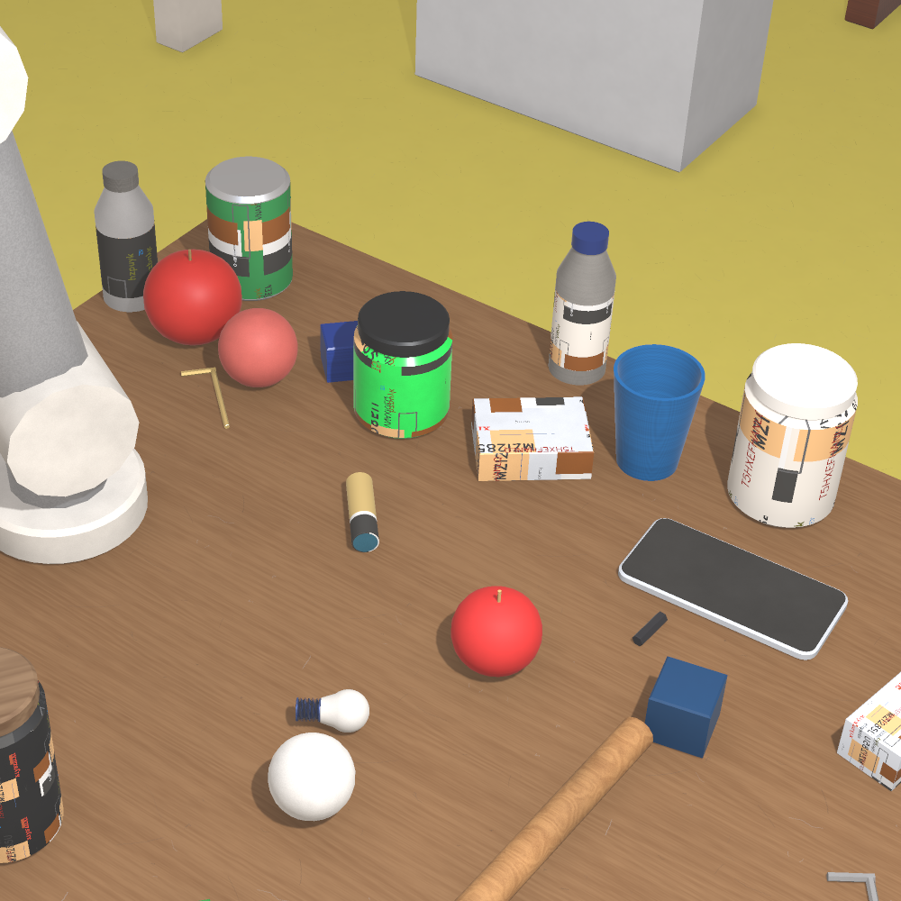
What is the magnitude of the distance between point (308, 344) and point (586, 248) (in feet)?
0.879

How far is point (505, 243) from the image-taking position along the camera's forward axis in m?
3.067

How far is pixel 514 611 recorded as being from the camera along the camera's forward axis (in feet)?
4.135

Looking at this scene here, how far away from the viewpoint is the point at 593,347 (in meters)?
1.527

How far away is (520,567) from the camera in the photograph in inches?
54.25

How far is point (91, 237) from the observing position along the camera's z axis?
3037 millimetres

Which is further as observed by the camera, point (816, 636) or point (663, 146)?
point (663, 146)

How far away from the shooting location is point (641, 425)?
1416 millimetres

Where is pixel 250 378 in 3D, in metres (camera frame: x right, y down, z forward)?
(-0.166, -0.059, 1.501)

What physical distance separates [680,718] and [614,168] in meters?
2.156

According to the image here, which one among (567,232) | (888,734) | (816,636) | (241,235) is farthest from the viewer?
(567,232)

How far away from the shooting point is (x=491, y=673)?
1269 mm

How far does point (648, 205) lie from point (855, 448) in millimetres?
693

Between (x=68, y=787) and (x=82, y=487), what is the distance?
0.236 metres

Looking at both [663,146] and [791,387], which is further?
[663,146]

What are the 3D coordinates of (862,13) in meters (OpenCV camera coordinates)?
(0.842, -0.892, 3.701)

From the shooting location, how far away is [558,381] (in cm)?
155.4
